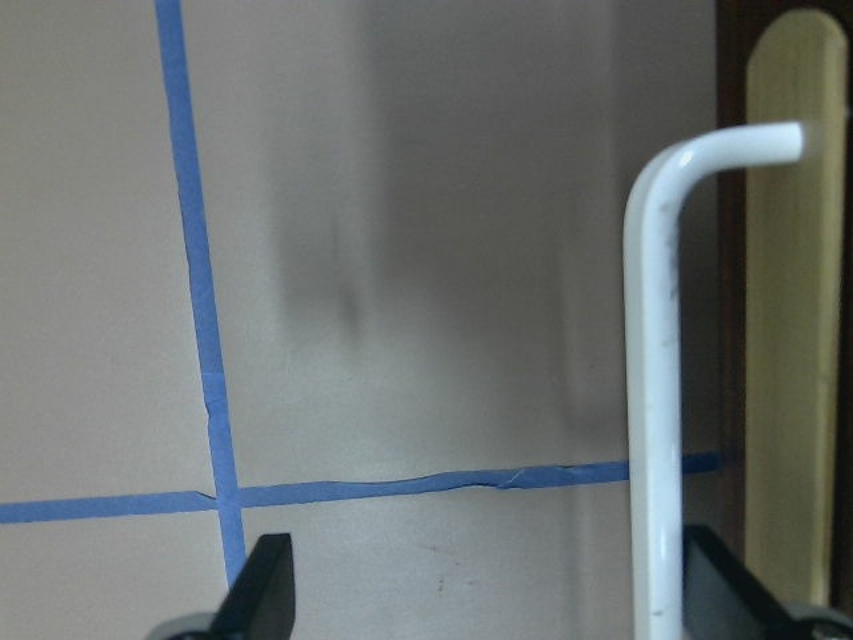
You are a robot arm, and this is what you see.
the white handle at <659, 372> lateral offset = 4.2 centimeters right.
